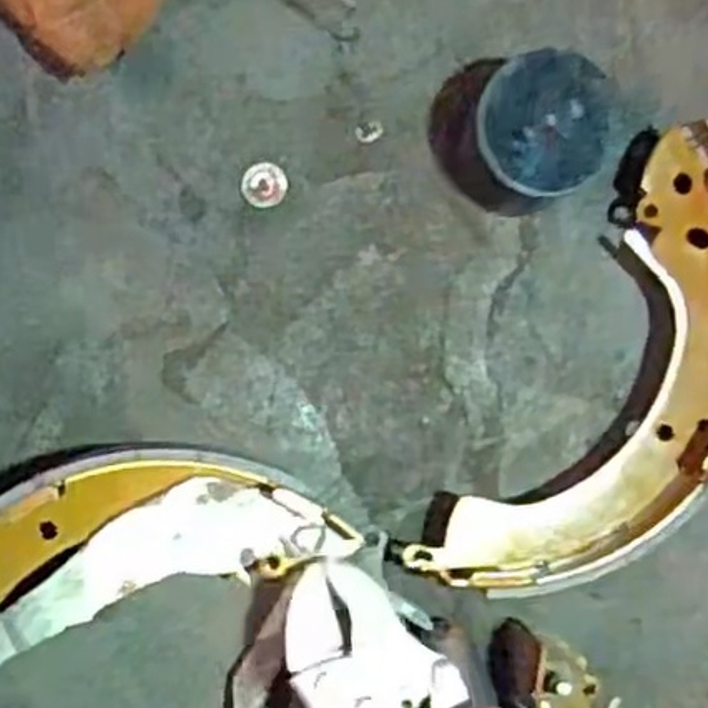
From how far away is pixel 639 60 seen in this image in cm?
52.0

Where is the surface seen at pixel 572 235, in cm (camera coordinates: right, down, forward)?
(10.2, -5.5, 51.2)

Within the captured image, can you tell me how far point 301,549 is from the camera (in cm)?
45.0

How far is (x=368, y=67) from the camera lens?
0.496 m

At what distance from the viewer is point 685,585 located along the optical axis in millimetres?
518

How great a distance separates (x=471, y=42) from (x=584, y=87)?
7.0cm

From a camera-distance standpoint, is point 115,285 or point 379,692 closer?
point 379,692

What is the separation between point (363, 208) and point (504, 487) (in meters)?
0.149

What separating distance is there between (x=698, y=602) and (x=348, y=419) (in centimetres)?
19.6

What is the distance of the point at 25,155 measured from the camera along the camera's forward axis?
18.52 inches

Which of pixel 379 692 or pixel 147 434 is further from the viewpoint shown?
pixel 147 434

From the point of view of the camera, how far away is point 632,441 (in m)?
0.493

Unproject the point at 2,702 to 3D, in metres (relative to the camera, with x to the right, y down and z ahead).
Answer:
(-0.164, 0.163, 0.463)

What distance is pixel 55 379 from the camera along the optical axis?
47.1 cm

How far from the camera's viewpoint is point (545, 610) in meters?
0.507

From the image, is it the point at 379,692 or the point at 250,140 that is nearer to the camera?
the point at 379,692

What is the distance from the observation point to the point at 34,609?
1.426 feet

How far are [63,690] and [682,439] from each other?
0.310 meters

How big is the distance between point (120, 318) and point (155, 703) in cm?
18.4

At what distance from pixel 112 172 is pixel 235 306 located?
0.083 meters

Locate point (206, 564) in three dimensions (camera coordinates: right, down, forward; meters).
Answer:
(-0.064, 0.092, 0.446)
